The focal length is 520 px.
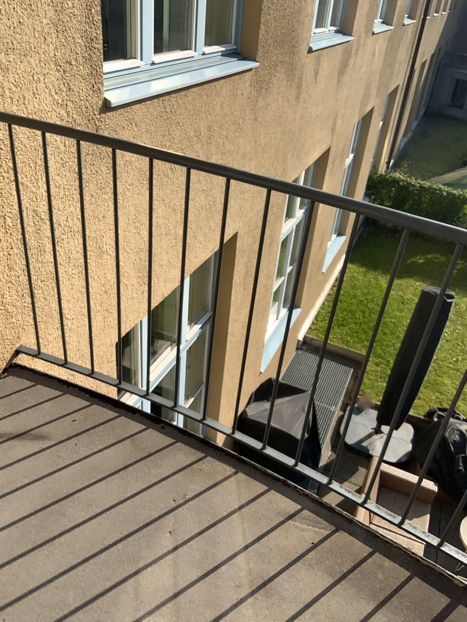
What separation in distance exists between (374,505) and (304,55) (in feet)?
13.0

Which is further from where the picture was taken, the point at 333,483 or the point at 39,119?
the point at 39,119

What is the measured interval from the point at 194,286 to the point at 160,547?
3.48 metres

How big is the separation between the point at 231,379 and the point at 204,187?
83.5 inches

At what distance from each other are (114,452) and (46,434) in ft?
0.87

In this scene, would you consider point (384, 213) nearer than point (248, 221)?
Yes

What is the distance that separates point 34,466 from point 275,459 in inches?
32.8

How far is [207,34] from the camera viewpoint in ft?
11.1

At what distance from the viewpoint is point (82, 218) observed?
1.80 meters

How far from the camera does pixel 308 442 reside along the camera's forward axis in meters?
1.77

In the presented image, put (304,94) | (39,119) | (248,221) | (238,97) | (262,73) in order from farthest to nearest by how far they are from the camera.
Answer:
1. (304,94)
2. (248,221)
3. (262,73)
4. (238,97)
5. (39,119)

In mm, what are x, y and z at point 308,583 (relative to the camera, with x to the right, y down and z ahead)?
(218, 803, 1526)

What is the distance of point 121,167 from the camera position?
2.70 meters

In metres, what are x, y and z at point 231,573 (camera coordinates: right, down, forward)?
(-0.01, 0.77, 1.52)

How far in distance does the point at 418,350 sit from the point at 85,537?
113 cm

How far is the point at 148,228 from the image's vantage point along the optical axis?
249cm

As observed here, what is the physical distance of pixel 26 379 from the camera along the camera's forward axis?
212cm

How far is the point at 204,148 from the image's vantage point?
3.35 meters

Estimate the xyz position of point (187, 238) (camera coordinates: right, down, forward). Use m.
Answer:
(-0.34, -0.51, 3.70)

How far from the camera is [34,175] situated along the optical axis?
2.00m

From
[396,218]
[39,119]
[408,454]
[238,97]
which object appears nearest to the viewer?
[396,218]

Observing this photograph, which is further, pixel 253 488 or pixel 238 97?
pixel 238 97

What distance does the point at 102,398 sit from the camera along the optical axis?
205 centimetres
